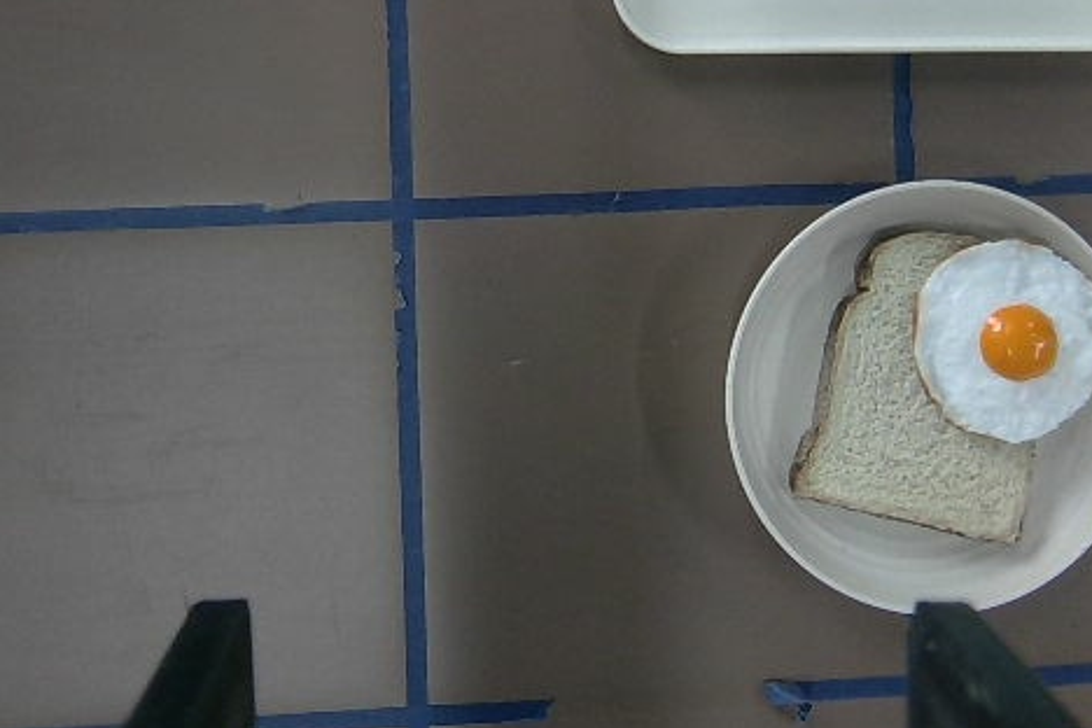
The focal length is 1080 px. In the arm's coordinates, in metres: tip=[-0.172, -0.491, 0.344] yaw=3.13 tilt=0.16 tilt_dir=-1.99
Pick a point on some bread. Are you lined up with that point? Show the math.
Bread: at (880, 451)
Where the gripper would land: (475, 389)
Error right in the image ≈ 0.183 m
Error up in the image ≈ -0.030 m
Image right, in the arm's axes = (cos(yaw), sin(yaw)) = (cos(3.13), sin(3.13)) = (-1.000, 0.012)
Image up, in the arm's axes = (-sin(yaw), cos(yaw)) = (-0.012, -1.000)
Move = error right × image right + error up × image up = 0.183 × (-1.000, 0.012) + (-0.030) × (-0.012, -1.000) = (-0.183, 0.032) m
New position = tip + move = (-0.172, -0.491) + (-0.183, 0.032) = (-0.355, -0.459) m
Length of the move = √((-0.183)² + 0.032²) = 0.186 m
Lined up (within 0.02 m)? 0.186 ≥ 0.02, so no
